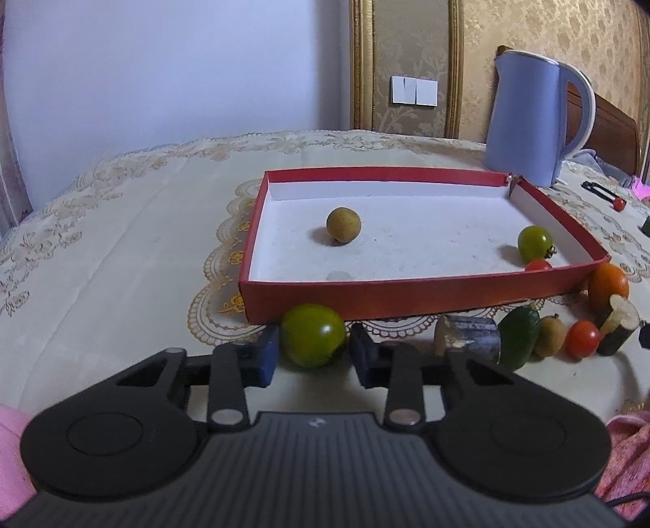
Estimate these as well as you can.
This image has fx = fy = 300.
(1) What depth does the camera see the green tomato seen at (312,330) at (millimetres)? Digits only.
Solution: 141
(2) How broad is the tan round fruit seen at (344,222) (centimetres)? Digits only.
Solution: 2.8
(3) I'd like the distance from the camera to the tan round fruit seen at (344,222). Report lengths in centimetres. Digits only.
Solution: 23.5
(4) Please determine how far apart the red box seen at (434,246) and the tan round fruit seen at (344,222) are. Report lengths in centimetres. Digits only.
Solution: 8.2
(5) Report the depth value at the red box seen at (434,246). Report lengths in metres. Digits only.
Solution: 0.245
